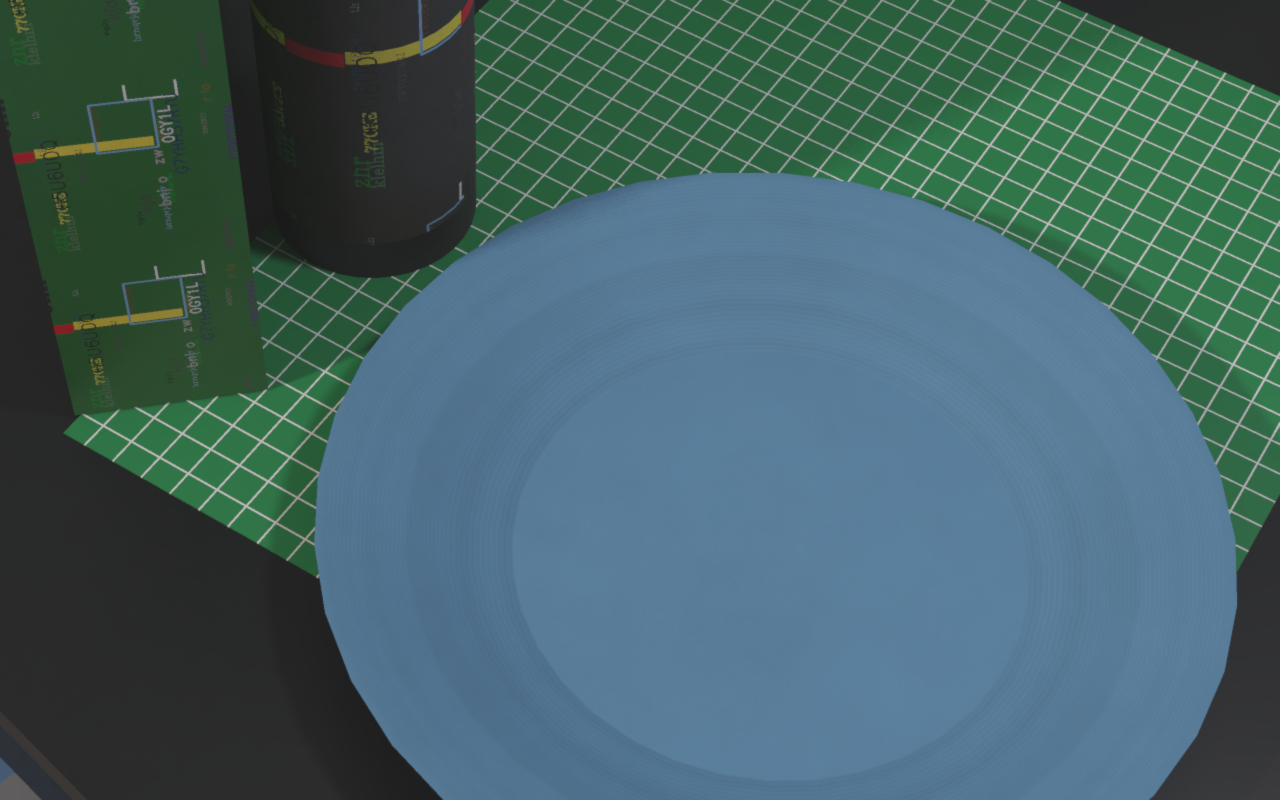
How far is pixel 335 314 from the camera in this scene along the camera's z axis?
67.3 cm

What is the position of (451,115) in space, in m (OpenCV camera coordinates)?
(-0.052, -0.079, 0.646)

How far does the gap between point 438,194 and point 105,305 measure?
0.341ft

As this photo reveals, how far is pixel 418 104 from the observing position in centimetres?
63.2

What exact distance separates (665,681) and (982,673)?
3.25 inches

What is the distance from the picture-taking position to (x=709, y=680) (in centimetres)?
59.9

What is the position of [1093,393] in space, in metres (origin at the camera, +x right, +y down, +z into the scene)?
(0.126, -0.002, 0.647)

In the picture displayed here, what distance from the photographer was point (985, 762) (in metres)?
0.583

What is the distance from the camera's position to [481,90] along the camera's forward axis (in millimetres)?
731

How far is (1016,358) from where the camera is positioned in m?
0.658

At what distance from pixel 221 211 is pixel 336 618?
10.8cm

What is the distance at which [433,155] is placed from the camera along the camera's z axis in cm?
65.1

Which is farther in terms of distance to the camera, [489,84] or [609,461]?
[489,84]

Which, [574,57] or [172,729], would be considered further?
[574,57]

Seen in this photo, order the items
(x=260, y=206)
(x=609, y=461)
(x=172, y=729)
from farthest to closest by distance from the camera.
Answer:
(x=260, y=206)
(x=609, y=461)
(x=172, y=729)

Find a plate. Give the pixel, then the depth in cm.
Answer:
(772, 512), 63.2 cm

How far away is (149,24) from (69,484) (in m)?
0.149

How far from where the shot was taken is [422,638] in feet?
1.935
